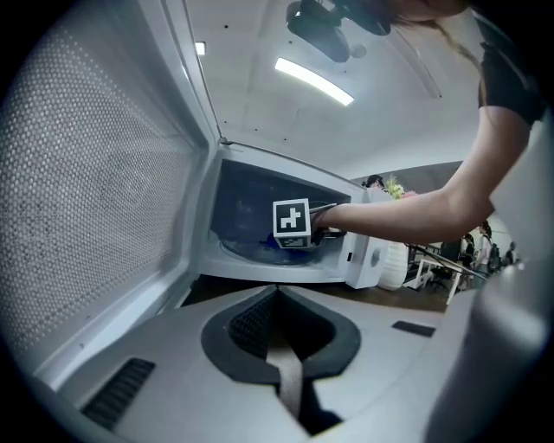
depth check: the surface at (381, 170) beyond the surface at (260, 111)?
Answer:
no
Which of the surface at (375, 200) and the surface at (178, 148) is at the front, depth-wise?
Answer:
The closer one is the surface at (178, 148).
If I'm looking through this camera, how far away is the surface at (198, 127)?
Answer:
About 10.6 centimeters from the camera.
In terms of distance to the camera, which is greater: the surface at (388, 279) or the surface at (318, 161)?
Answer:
That's the surface at (318, 161).
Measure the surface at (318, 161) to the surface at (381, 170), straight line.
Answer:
About 226.6 centimeters.
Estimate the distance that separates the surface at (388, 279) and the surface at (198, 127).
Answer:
Best guess: 52.3 centimeters.
